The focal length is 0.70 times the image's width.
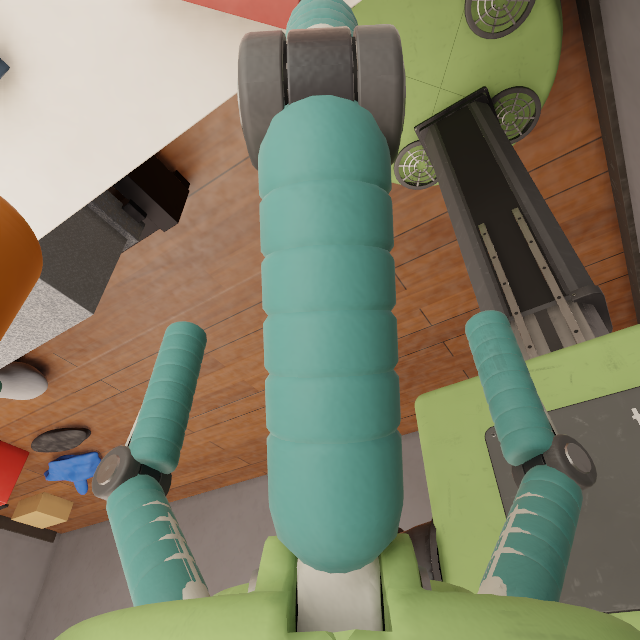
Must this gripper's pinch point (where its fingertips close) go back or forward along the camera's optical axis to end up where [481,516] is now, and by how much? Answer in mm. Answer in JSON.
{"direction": "forward", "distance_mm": 206}

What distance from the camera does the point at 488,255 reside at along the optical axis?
28.66 inches

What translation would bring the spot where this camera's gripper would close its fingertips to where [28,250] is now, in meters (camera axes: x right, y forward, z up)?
(-0.152, 0.099, 0.018)

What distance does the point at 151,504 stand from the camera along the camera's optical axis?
10.8 centimetres

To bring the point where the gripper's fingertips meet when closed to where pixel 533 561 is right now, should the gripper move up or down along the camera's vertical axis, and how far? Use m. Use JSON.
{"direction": "down", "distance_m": 0.066}

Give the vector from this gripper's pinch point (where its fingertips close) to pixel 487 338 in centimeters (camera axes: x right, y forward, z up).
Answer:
(4.8, 0.7, -2.3)

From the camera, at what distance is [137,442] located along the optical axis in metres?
0.12

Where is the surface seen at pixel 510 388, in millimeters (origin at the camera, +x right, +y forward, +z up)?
(53, 127, -19)

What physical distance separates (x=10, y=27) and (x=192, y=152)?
102.4 centimetres

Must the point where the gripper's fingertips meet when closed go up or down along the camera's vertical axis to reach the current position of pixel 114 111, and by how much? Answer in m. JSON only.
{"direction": "up", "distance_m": 0.186}

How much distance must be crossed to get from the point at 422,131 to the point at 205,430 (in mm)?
2132

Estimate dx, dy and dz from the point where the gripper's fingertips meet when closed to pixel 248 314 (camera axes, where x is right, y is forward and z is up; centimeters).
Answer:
(-30.5, 177.9, 0.6)

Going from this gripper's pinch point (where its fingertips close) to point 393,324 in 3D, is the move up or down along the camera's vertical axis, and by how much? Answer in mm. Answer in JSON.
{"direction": "down", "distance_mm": 18}

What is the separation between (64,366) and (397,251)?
1.67 m

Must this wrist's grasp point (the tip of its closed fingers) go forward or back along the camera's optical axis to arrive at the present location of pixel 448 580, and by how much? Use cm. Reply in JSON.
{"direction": "forward", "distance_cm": 19.4}

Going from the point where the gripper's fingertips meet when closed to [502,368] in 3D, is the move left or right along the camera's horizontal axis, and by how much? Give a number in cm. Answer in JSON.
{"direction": "right", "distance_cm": 4.9}

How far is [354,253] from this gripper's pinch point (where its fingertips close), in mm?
91

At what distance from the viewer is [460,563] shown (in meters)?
0.33

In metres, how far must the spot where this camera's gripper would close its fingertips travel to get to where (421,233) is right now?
1.54

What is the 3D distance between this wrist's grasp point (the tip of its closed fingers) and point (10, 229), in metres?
0.18
